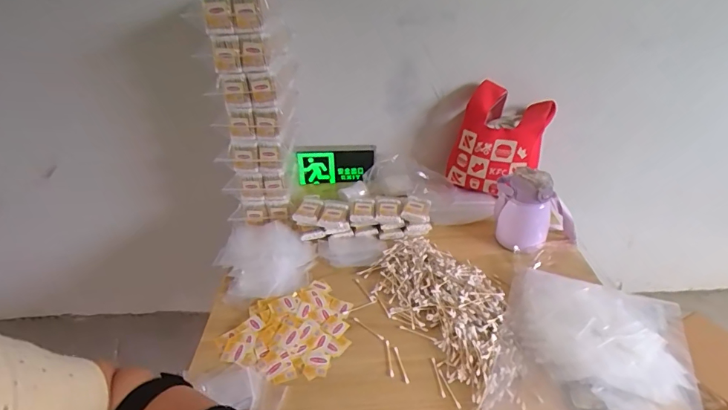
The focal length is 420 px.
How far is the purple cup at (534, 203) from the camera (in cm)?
90.7
